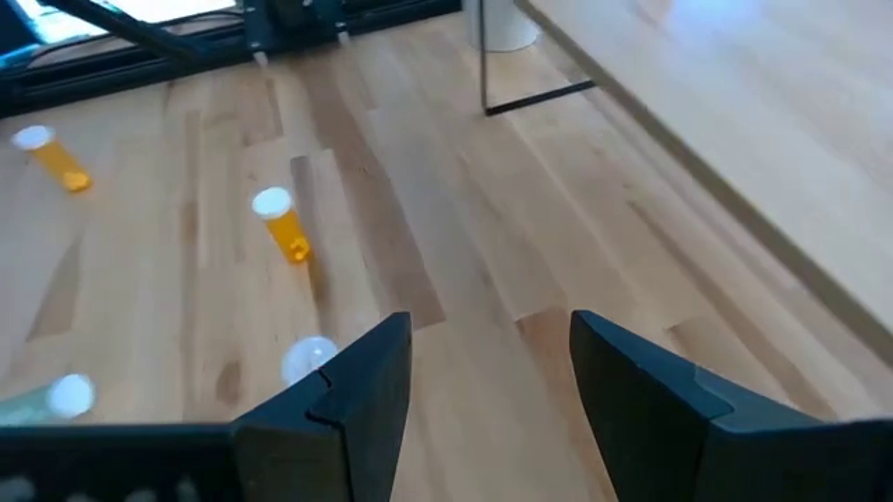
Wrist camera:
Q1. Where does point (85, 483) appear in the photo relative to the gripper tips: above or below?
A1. In the photo, point (85, 483) is below the gripper tips.

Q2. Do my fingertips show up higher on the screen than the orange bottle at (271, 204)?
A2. No.

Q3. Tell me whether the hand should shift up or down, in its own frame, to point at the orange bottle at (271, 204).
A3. In gripper coordinates, the vertical direction toward the orange bottle at (271, 204) is down.

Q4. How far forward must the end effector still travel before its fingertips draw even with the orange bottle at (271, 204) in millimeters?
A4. Roughly 216 millimeters.

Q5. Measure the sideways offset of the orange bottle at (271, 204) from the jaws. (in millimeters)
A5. Roughly 143 millimeters left for the orange bottle at (271, 204).

